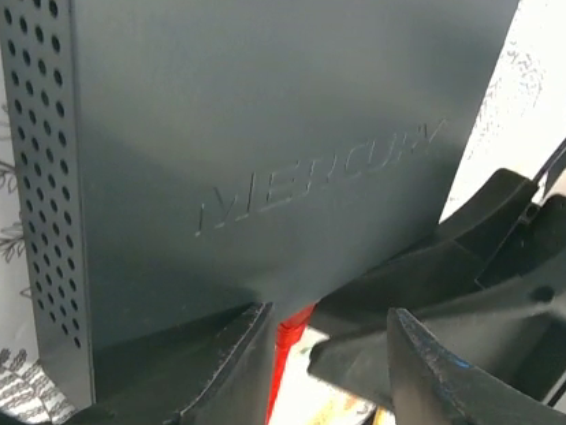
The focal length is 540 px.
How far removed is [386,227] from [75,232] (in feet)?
0.388

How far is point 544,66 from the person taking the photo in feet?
1.028

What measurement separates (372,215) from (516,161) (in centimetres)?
22.8

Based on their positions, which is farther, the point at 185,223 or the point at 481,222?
the point at 481,222

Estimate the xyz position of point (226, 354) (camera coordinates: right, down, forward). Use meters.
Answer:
(-0.011, 0.027, 0.102)

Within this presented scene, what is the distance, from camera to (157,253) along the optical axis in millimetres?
109

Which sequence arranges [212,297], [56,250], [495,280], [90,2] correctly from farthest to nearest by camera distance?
1. [495,280]
2. [212,297]
3. [56,250]
4. [90,2]

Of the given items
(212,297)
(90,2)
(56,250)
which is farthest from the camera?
(212,297)

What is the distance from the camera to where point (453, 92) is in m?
0.174

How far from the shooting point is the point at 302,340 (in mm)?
238

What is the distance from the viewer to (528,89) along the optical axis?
0.309 meters

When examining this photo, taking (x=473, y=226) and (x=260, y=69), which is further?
(x=473, y=226)

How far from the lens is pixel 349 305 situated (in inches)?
8.25

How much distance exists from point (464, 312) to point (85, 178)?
131mm

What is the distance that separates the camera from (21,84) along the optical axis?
92 millimetres

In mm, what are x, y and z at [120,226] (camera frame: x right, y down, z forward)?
(-29, 3, 99)

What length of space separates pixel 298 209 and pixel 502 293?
86 millimetres

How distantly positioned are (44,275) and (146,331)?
0.023 metres

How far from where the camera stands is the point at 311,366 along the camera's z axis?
0.166 meters

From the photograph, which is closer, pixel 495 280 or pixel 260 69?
pixel 260 69

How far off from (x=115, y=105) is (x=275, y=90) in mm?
36

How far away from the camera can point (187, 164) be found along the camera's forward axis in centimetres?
10.3

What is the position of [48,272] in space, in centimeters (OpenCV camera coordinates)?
(-4.6, 1.2, 11.0)
